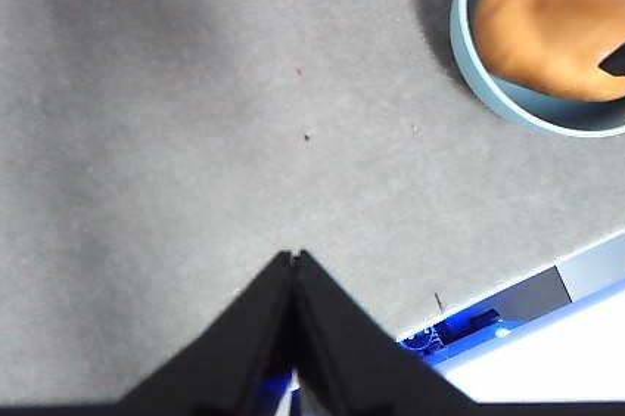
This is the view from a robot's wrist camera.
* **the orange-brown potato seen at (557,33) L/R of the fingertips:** Right
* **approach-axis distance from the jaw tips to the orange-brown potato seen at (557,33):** 0.215m
